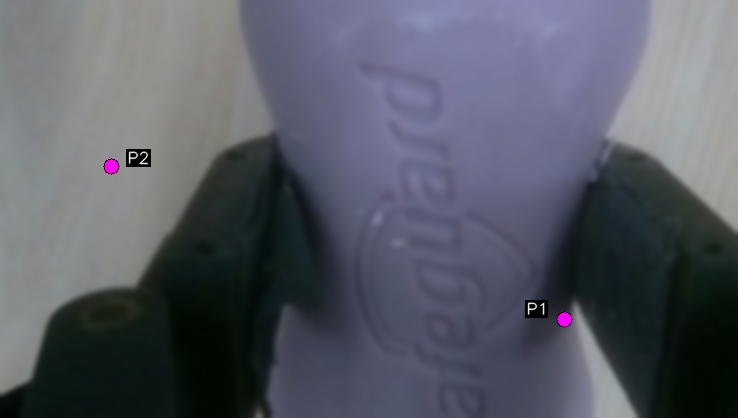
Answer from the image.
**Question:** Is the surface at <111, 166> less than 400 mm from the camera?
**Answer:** yep

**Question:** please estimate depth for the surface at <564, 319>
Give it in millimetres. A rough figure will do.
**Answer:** 92 mm

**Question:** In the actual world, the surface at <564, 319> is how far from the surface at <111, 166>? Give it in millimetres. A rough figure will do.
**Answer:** 132 mm

